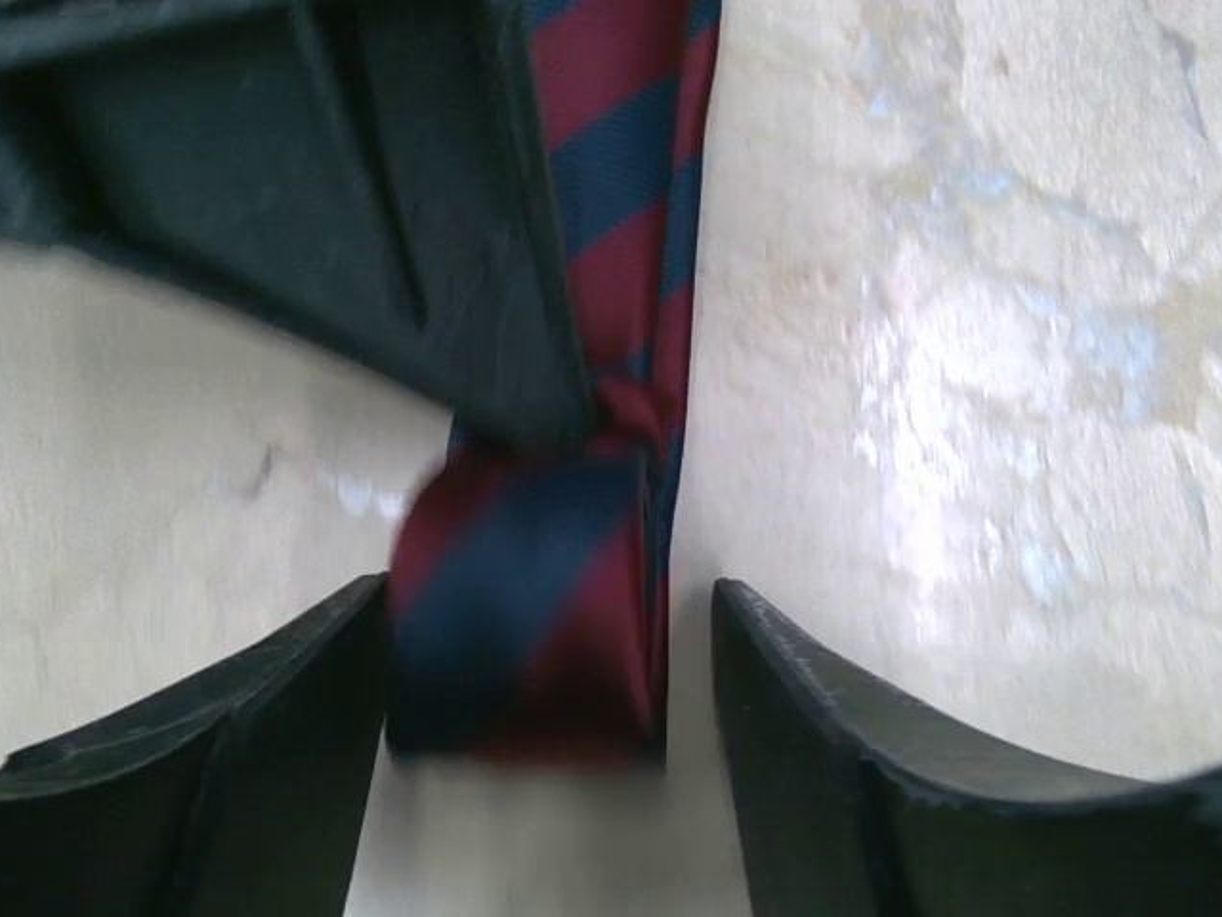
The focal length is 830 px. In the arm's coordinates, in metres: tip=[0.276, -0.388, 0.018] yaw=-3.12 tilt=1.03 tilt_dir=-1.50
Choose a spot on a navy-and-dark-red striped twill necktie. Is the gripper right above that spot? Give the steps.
Navy-and-dark-red striped twill necktie: pixel (533, 543)
Going straight down, the gripper lands at: (551, 597)
Error right in the picture ≈ 0.001 m
Error up in the picture ≈ 0.007 m
Picture right, in the arm's axes = (cos(yaw), sin(yaw)) = (cos(-3.12), sin(-3.12)) = (-1.000, -0.022)
Picture up, in the arm's axes = (-sin(yaw), cos(yaw)) = (0.022, -1.000)
Move = error right × picture right + error up × picture up = 0.001 × (-1.000, -0.022) + 0.007 × (0.022, -1.000) = (-0.001, -0.007) m
Goal = tip + move = (0.276, -0.388) + (-0.001, -0.007) = (0.275, -0.395) m
Length of the move = √((-0.001)² + (-0.007)²) = 0.007 m
Lined up (within 0.02 m)? 0.007 < 0.02, so yes
